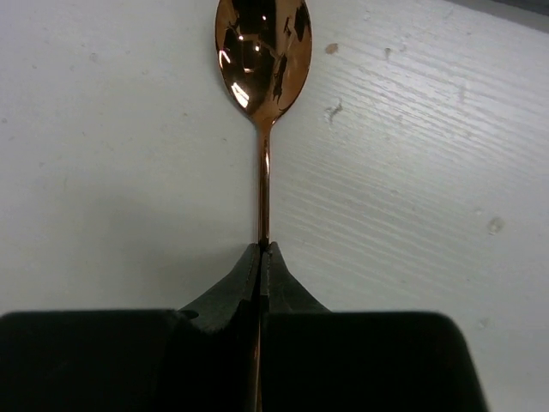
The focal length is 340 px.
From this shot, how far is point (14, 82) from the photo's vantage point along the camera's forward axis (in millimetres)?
154

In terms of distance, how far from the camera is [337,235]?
0.156 m

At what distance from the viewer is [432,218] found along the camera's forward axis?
6.09 inches

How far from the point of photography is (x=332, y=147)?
0.502 feet

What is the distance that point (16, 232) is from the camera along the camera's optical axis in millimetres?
160

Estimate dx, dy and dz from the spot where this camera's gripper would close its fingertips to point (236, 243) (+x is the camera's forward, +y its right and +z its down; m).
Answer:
(0.009, -0.013, -0.003)

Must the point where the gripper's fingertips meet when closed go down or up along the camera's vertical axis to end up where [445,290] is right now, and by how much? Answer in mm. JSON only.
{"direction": "down", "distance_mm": 19}

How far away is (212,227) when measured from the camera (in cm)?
15.7

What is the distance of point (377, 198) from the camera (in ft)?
0.507

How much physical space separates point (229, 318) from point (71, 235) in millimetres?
125

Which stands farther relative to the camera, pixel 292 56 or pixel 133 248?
pixel 133 248

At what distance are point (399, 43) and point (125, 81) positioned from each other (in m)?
0.123

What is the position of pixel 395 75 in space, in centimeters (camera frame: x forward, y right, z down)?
(14.9, 5.3, -5.9)

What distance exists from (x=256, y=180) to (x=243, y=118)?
0.094ft

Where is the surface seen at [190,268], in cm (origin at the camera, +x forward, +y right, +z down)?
(16.0, -4.1, 2.8)

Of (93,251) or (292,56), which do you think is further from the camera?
(93,251)

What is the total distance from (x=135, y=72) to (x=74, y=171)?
0.054 meters

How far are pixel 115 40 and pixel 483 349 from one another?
22.3 cm

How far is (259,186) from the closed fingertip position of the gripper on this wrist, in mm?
29

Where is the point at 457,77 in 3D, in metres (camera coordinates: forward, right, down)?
(0.149, 0.080, -0.058)

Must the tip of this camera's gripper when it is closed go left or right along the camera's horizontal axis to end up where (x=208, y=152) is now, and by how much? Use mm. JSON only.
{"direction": "left", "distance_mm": 25}

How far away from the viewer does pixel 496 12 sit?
0.145 metres

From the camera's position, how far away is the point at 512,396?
161 millimetres

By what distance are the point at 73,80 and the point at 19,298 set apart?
0.354 ft
